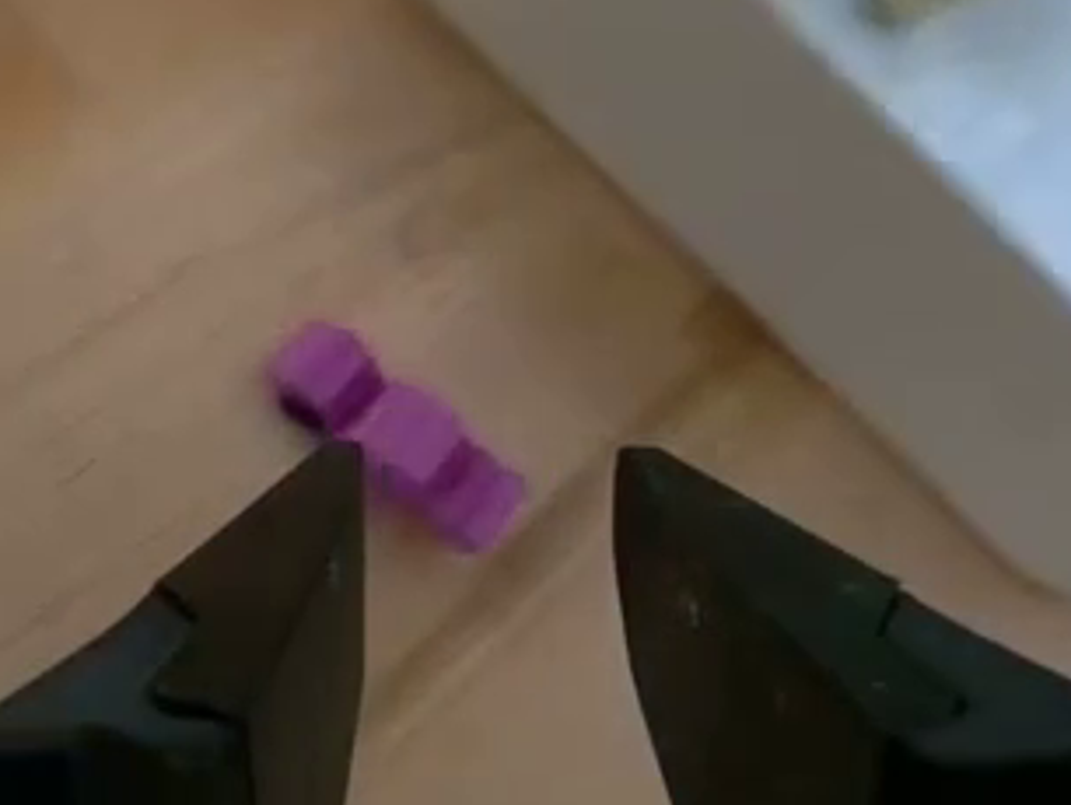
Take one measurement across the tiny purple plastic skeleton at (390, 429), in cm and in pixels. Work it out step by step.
True span ≈ 3.4 cm
Edge pixels: (289, 343), (505, 527)
Span in the image = sqrt((505 - 289)^2 + (527 - 343)^2) = 284 px
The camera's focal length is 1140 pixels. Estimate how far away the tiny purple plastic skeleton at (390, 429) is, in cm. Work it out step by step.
Distance = focal length * true span / span in the image = 1140 * 3.4 / 284 = 13.6 cm
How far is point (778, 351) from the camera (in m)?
0.16
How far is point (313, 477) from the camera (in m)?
0.10
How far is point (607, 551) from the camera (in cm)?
15.2
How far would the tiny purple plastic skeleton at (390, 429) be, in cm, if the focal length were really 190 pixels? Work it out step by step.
Distance = focal length * true span / span in the image = 190 * 3.4 / 284 = 2.3 cm
